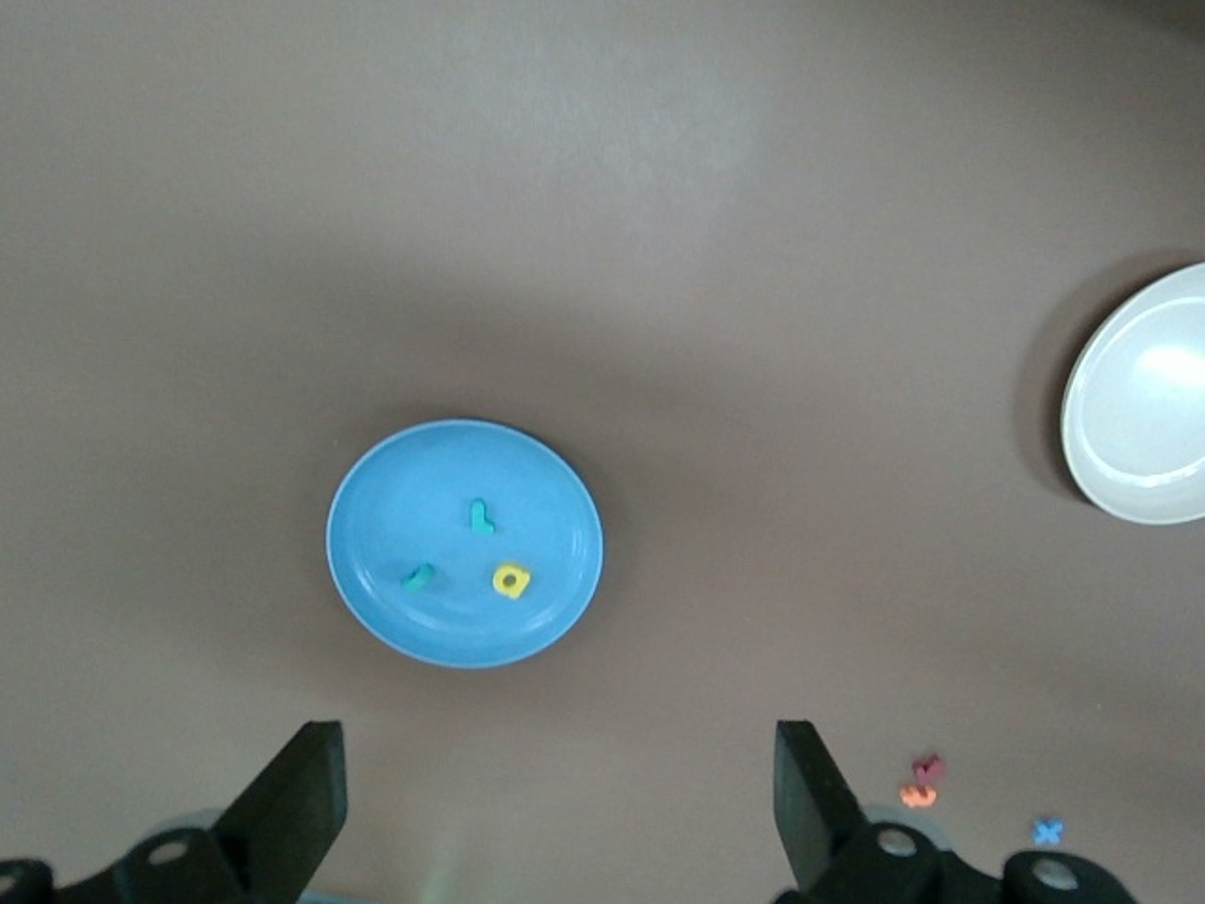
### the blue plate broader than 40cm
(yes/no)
No

